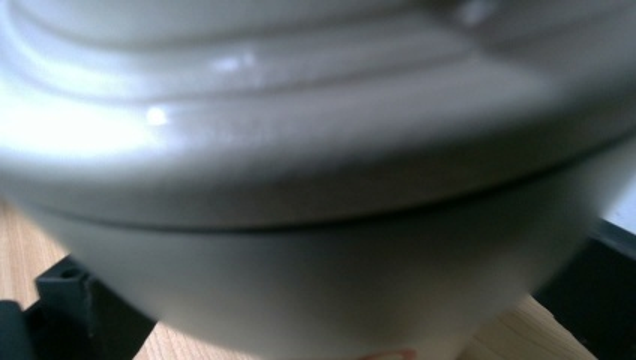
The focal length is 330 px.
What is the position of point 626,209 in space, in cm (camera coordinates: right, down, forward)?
(14.6, 1.4, 15.3)

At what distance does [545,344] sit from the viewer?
12.9cm

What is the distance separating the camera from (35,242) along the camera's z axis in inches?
8.06

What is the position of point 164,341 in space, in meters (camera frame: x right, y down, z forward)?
(-0.070, 0.074, 0.148)

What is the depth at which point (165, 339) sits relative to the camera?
148 mm

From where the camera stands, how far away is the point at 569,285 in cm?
5.9

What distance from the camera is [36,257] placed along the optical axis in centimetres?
19.6

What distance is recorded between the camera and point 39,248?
0.20m

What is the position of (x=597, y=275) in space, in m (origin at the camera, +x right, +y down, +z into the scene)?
(0.047, 0.016, 0.054)

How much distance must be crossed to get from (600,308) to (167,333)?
15.7 centimetres

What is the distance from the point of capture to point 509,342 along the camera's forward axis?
0.13 m

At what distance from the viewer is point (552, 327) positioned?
0.13 metres

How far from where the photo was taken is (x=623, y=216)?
151 millimetres
